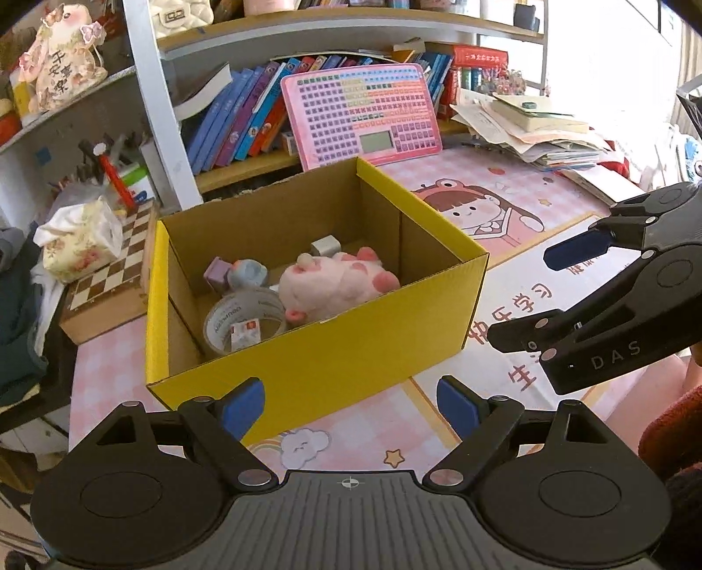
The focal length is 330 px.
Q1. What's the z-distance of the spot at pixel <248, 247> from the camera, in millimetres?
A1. About 366 millimetres from the camera.

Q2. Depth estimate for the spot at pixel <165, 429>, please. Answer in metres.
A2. Somewhere near 0.080 metres.

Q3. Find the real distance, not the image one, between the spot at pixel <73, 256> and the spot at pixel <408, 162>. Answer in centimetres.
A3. Best guess: 61.9 centimetres.

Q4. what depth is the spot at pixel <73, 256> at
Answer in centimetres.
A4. About 31.9 centimetres from the camera.

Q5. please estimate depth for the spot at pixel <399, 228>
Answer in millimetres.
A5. Depth: 322 millimetres.

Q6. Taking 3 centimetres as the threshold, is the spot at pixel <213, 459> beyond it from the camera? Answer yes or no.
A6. yes

